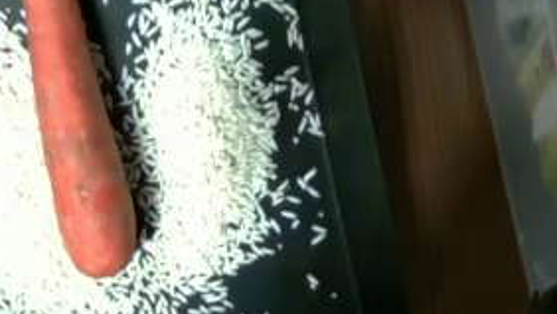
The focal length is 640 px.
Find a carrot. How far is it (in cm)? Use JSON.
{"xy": [79, 147], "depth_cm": 23.9}
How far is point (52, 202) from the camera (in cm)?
24.8
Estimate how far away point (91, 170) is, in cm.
24.0
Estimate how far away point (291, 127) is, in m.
0.268
